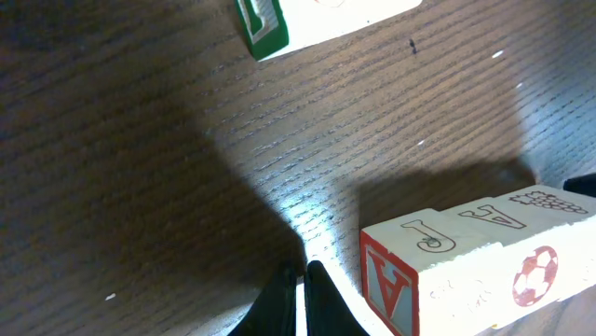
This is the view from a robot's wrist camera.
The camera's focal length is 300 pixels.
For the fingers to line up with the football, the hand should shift 7 centimetres to the right.
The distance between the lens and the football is 9 centimetres.
